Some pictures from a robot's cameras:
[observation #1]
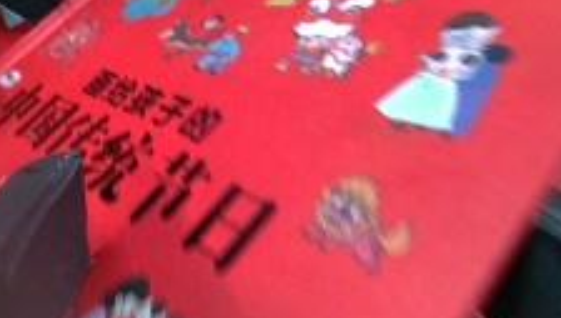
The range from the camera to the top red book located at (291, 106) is 4 inches.
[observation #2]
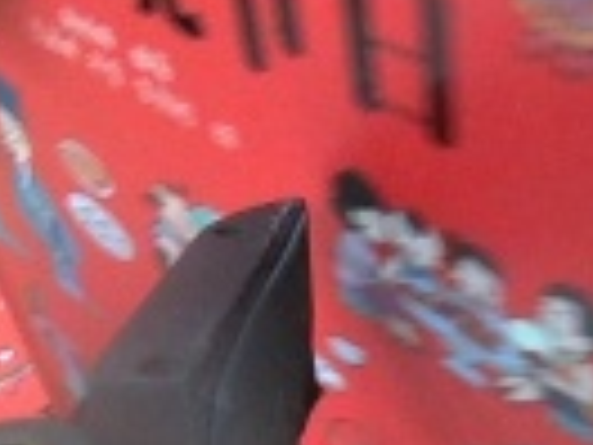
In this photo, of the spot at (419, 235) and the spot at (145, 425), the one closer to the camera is the spot at (145, 425).
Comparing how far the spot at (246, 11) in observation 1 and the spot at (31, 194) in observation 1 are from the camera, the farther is the spot at (246, 11) in observation 1.
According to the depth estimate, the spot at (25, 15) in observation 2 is 6 inches from the camera.
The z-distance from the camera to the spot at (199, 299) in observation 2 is 3 inches.
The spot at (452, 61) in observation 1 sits 4 inches from the camera.
